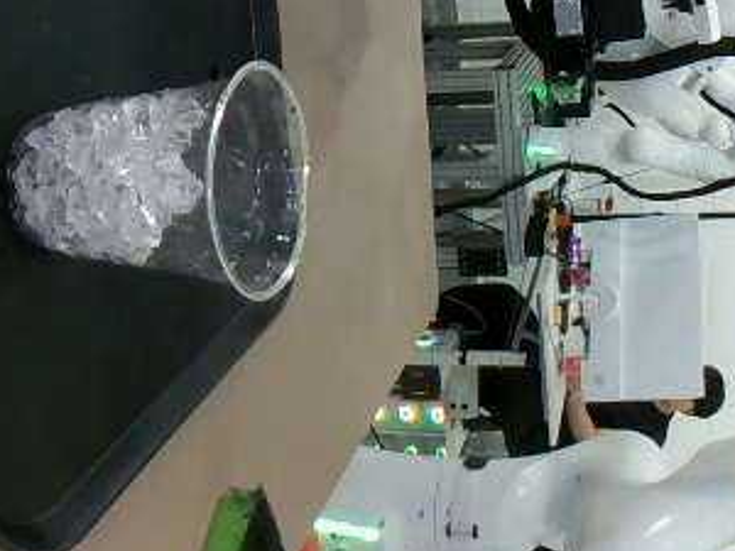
the point at [559, 179] to the point at [40, 329] dist (cm) = 256
the point at [557, 351] to the point at [562, 412] dist (cm) = 31
the point at [574, 197] to the point at [672, 260] dist (cm) = 55
